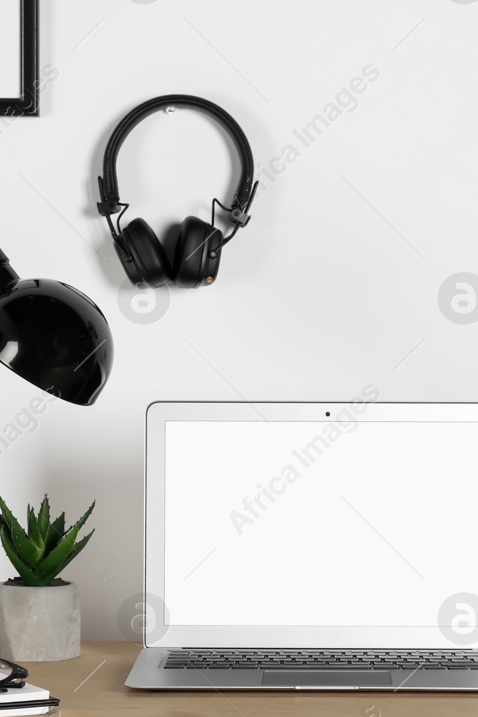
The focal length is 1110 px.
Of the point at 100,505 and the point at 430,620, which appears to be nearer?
the point at 430,620

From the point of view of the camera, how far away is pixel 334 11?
149 centimetres

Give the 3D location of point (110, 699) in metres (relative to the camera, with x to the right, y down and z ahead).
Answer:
(-0.13, 0.34, 1.09)

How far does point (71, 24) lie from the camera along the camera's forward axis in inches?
59.8

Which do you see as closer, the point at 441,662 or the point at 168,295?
the point at 441,662

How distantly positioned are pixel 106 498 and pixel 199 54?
1.95 feet

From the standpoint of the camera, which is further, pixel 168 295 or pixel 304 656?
pixel 168 295

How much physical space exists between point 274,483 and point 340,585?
14 cm

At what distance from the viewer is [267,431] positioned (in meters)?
1.27

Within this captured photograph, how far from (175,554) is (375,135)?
615 millimetres

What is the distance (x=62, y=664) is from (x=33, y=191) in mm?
621

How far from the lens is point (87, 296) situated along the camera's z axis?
56.1 inches

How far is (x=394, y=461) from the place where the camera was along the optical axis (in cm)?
125

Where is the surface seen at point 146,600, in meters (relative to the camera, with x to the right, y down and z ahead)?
(-0.10, 0.27, 1.24)

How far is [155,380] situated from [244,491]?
0.28 m

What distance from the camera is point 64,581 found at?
1289mm

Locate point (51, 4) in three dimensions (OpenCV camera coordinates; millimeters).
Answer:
(-243, -461, 1522)

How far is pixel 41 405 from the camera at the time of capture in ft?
4.91

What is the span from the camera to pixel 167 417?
1278mm

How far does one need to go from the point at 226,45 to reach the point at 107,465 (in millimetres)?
574

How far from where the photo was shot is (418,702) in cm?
107
